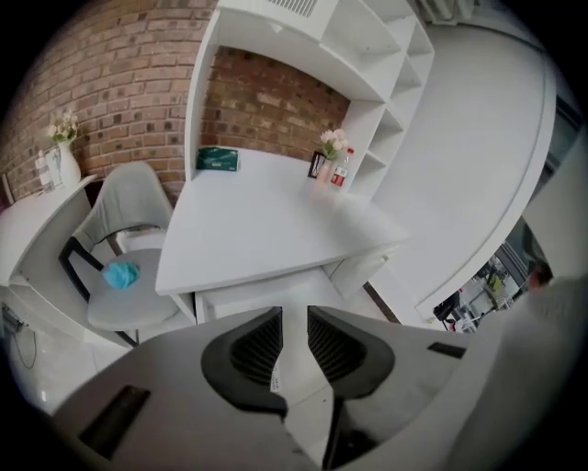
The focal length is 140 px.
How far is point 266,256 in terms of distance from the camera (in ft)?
0.769

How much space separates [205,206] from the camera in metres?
0.290

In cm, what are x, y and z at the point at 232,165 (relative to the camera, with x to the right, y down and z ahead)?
(-24.6, -28.3, 49.5)

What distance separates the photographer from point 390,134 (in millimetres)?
641

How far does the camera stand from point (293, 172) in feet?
2.446

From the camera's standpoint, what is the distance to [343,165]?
2.096 feet

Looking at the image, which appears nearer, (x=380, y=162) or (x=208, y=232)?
(x=208, y=232)

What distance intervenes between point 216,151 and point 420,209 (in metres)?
1.302

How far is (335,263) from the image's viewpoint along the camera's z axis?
39.3 centimetres

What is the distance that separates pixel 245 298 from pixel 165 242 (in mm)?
243

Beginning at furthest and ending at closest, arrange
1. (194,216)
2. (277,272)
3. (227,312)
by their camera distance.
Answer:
(227,312) > (194,216) > (277,272)

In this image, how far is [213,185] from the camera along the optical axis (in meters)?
0.382

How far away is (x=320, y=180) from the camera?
0.786m

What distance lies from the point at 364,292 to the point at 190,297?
4.637ft

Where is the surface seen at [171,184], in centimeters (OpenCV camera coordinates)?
(-63.0, -26.2, 54.7)

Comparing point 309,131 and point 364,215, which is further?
point 309,131

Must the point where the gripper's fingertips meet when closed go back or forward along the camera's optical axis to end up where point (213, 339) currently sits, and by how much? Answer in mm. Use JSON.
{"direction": "back", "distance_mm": 57}

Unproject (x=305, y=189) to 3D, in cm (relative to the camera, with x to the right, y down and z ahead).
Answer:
(4.9, -20.3, 58.4)

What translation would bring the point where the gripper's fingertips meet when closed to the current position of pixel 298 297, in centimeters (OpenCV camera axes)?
(0.4, 14.0, 29.7)

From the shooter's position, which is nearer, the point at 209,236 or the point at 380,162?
the point at 209,236

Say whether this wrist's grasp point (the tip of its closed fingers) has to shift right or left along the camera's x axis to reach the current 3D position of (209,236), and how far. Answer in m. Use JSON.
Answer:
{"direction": "left", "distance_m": 0.160}

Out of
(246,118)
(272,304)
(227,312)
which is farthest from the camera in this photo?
(246,118)

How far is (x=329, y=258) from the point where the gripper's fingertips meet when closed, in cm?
18.3

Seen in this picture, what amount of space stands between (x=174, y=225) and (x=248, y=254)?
0.161m

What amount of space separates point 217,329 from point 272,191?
44.2 centimetres

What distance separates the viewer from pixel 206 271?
0.578ft

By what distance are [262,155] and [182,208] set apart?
49.4 cm
